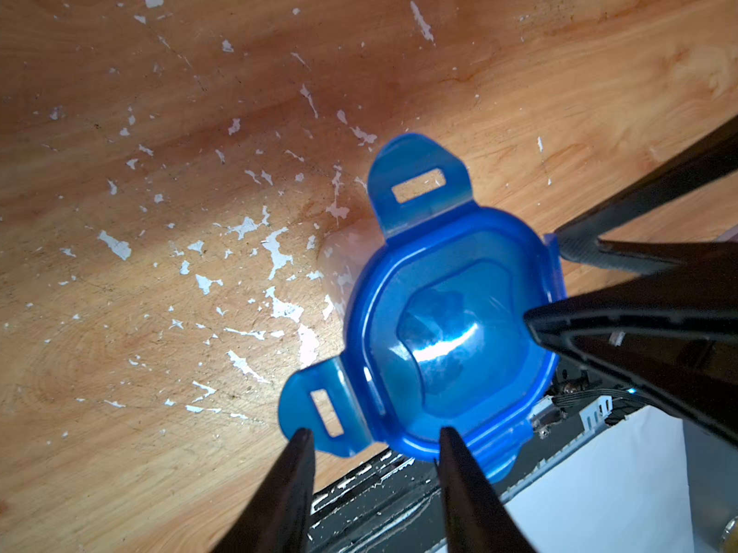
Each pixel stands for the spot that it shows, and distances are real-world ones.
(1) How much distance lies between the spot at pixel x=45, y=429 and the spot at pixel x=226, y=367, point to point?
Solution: 10.9 cm
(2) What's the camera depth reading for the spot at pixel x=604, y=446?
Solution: 36.6 cm
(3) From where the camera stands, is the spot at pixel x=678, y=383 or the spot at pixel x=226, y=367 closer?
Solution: the spot at pixel x=678, y=383
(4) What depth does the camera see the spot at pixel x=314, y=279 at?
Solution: 23.5 cm
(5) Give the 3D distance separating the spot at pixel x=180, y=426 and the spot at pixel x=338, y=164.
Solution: 20.9 cm
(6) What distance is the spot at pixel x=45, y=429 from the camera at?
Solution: 20.4 cm
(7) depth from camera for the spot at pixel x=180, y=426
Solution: 22.7 cm
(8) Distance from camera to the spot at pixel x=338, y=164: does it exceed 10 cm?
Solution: yes
